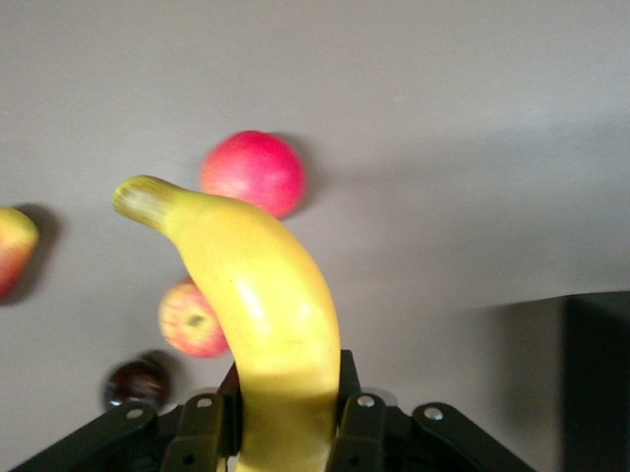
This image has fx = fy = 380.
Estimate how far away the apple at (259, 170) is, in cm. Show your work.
Actual span ≈ 7.6 cm
Edges: (208, 152), (305, 187)
Apparent span = sqrt((305 - 208)^2 + (187 - 152)^2) = 103 px
Depth = focal length * actual span / apparent span = 380 * 7.6 / 103 = 28.0 cm
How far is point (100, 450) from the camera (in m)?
0.094
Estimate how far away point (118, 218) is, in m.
0.351
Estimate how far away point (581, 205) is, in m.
0.323
